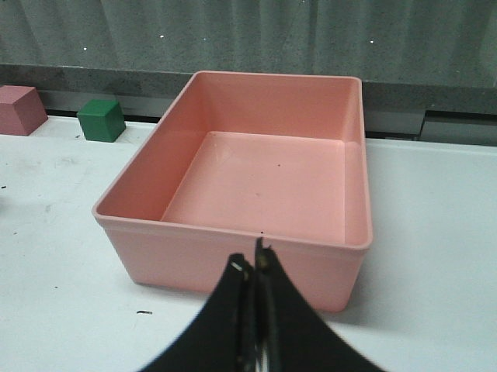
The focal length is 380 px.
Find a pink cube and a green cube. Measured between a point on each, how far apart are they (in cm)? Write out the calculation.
Pink cube: at (23, 114), depth ~ 62.9 cm
Green cube: at (101, 116), depth ~ 58.9 cm
Gap in the image plane ~ 14.1 cm
Depth gap = 62.9 - 58.9 = 4.0 cm
Straight-line distance = sqrt(gap in the image plane**2 + depth gap**2) = sqrt(14.1**2 + 4.0**2) = 14.7 cm
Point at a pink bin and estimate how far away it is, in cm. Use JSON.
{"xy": [254, 155], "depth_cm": 56.9}
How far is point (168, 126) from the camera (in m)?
0.477
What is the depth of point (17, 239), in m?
0.459
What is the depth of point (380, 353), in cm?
33.3
